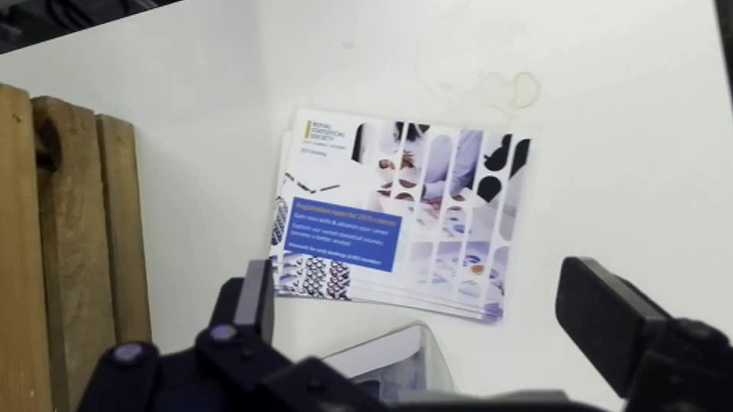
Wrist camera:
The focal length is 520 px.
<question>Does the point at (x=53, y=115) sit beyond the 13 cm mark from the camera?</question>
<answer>yes</answer>
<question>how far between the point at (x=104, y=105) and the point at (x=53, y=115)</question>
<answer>approximately 9.1 cm</answer>
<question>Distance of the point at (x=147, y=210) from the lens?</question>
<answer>approximately 37.7 cm</answer>
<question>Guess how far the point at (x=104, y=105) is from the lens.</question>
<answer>approximately 39.0 cm</answer>
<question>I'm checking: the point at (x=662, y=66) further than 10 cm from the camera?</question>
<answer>yes</answer>
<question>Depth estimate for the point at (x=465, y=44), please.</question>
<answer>approximately 33.5 cm</answer>
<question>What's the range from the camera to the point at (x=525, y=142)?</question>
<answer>approximately 32.6 cm</answer>
